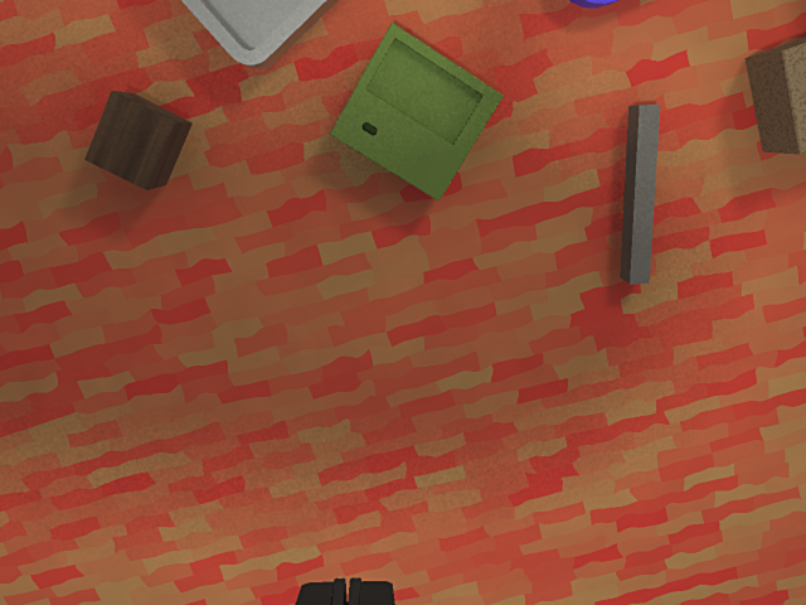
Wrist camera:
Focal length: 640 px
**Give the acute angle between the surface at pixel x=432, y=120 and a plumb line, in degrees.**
89

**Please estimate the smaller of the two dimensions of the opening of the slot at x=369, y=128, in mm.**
5

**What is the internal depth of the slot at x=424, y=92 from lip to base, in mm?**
3

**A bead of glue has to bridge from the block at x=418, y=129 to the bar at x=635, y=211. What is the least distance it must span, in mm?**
77

